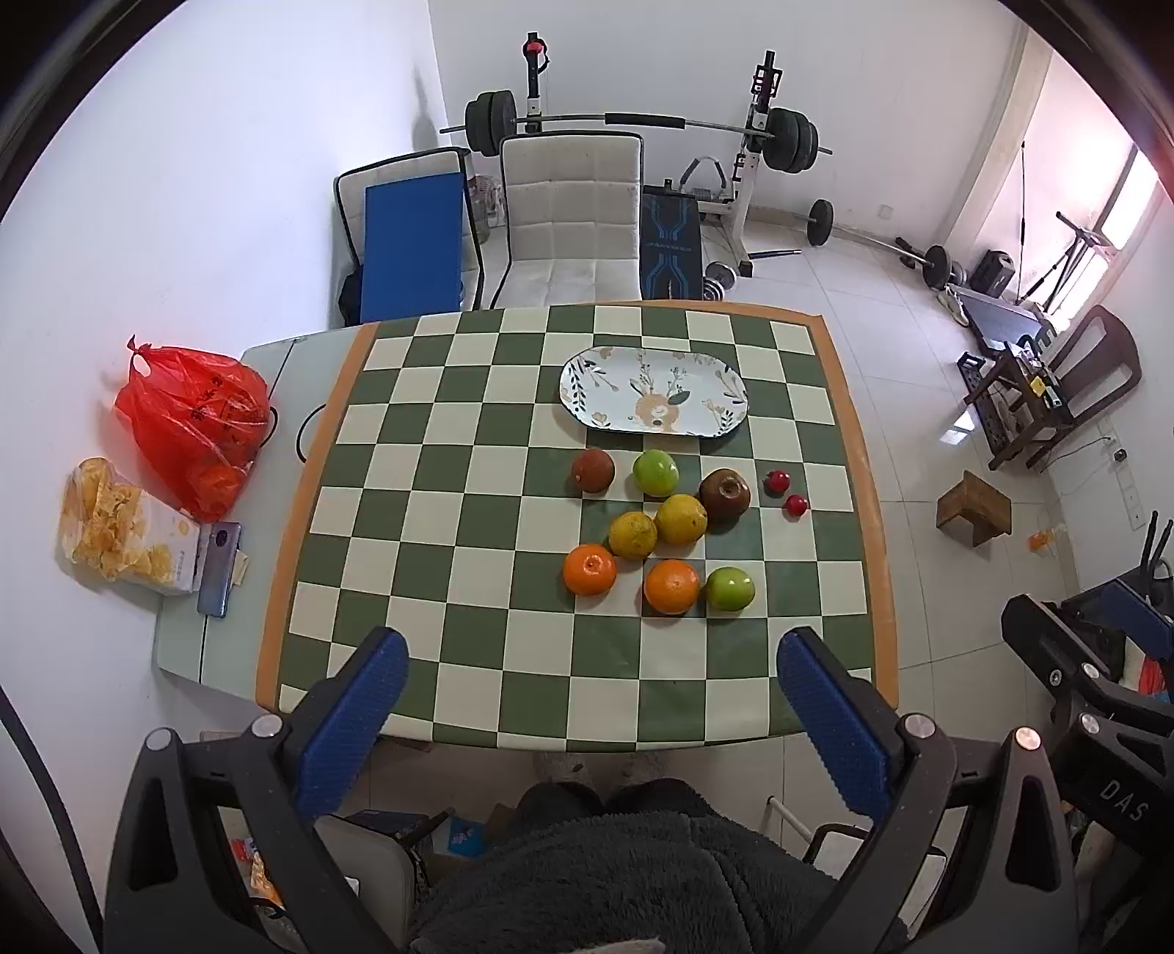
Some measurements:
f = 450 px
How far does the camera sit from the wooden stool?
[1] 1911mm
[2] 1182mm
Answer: 2
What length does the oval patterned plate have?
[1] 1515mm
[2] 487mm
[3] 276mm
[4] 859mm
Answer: 3
